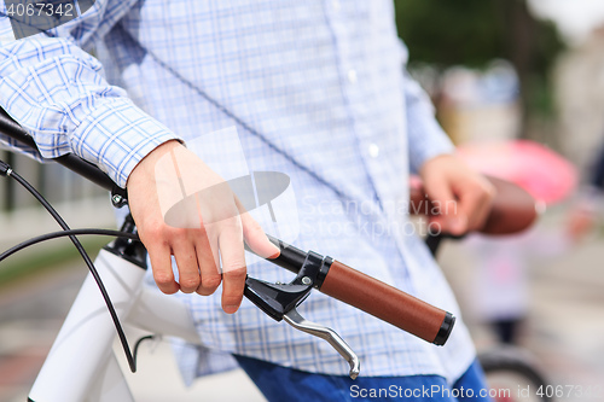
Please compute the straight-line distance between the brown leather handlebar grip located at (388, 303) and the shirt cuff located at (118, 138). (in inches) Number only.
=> 11.7
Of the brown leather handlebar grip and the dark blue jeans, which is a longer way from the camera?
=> dark blue jeans
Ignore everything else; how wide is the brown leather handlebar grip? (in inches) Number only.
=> 1.3
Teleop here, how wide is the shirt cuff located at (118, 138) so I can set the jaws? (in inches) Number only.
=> 3.8
